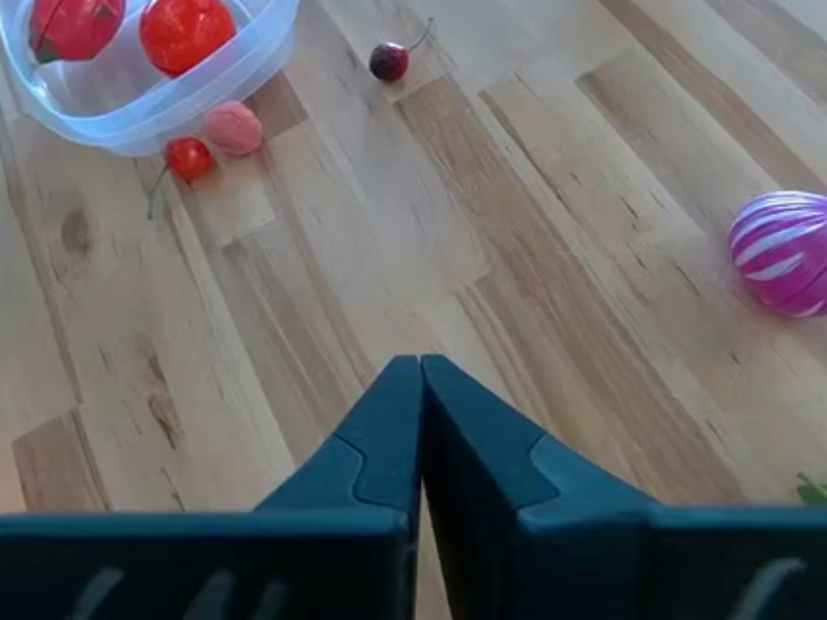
1. The gripper needs to line up with the red round fruit at 188,28; what side-to-side move does that take in cm? Format: JSON Count right as positive.
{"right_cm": -11}
2. The small red fruit at 389,56 — depth in cm? Format: JSON
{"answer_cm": 37}
3. With 50 cm more along my pointing direction, would I still be short of the red round fruit at 188,28? Format: JSON
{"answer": false}
